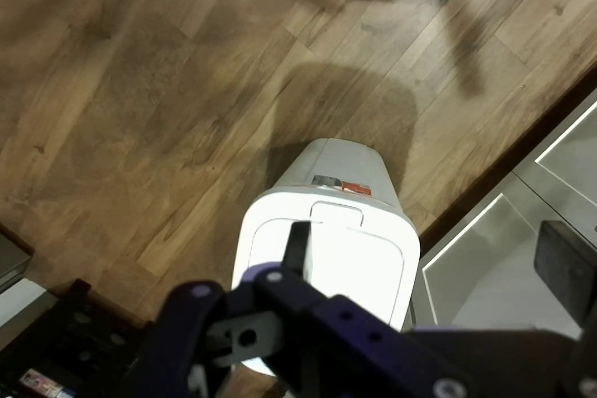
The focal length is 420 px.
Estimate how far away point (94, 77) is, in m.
1.205
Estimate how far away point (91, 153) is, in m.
1.288
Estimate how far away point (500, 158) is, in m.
1.238
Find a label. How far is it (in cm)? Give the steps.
Pixel: (338, 184)
Endpoints: (312, 178), (371, 191)
Size in the image = sqrt((371 - 312)^2 + (191 - 178)^2) = 60 px
Actual size: about 11.2 cm
Distance from the camera = focal length * actual size / size in the image = 420 * 11.2 / 60 = 78.4 cm
